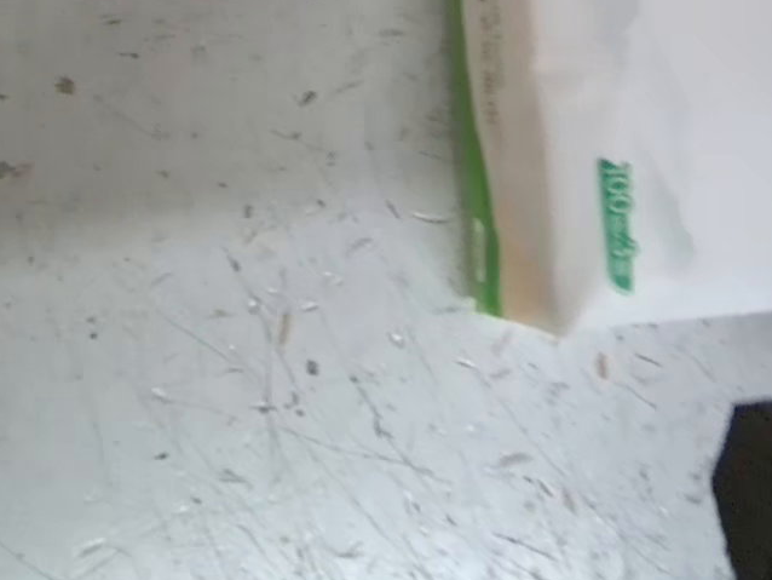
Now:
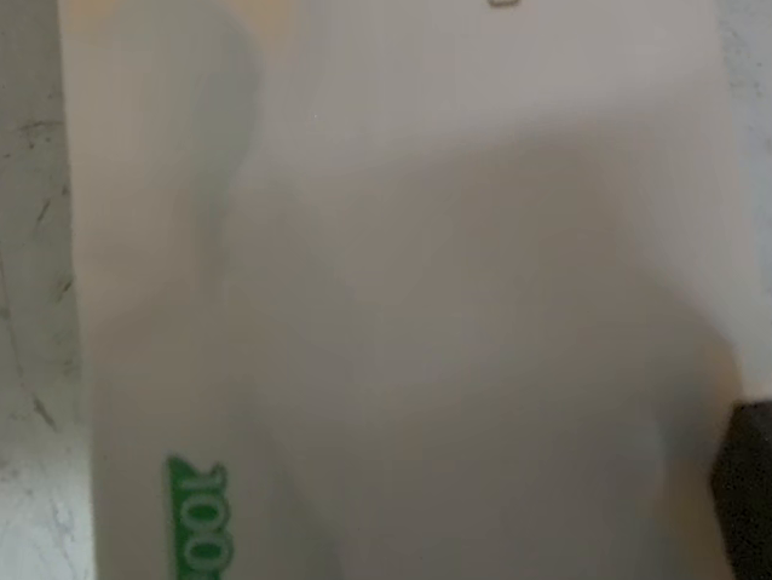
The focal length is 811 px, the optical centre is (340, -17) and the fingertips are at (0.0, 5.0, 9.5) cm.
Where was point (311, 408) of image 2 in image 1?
[658, 142]
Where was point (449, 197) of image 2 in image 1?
[719, 50]
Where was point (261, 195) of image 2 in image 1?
[642, 37]
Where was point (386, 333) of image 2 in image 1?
[691, 111]
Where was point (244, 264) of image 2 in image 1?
[635, 68]
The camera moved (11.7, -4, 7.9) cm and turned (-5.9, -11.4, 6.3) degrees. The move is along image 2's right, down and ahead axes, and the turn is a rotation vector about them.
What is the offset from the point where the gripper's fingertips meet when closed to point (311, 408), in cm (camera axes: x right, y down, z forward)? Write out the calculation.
Match in image 1: (658, 142)
Lens distortion: small
With the camera's turn undone = (658, 142) rotated by (5.9, 11.4, -6.3) degrees = (870, 21)
Parallax in x = 870 - 311 = 559 px
Pixels from centre = 870 - 340 = 530 px
Depth = (focal length * move right - pixels from centre * move ahead) / parallax = (811 * 11.7 - 530 * 7.9) / 559 = (9488.7 - 4187) / 559 = 5301.7 / 559 = 9.5 cm
Right of the camera ≈ -0.3 cm
Down from the camera ≈ 4.7 cm
Offset = (right, down, depth) - fingertips = (-0.3, 4.7, 9.5) - (0.0, 5.0, 9.5) = (-0.3, -0.3, 0.0) cm
Would closing now pinch that exact spot? yes
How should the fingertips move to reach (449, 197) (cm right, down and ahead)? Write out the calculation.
Match in image 1: (719, 50)
Lens distortion: small
With the camera's turn undone = (719, 50) rotated by (5.9, 11.4, -6.3) degrees = (940, -88)
Parallax in x = 940 - 449 = 491 px
Pixels from centre = 940 - 340 = 600 px
Depth = (focal length * move right - pixels from centre * move ahead) / parallax = (811 * 11.7 - 600 * 7.9) / 491 = (9488.7 - 4740) / 491 = 4748.7 / 491 = 9.7 cm
Right of the camera ≈ 1.3 cm
Down from the camera ≈ 2.4 cm
Offset = (right, down, depth) - fingertips = (1.3, 2.4, 9.7) - (0.0, 5.0, 9.5) = (1.3, -2.6, 0.2) cm
Would closing now pinch that exact spot? no
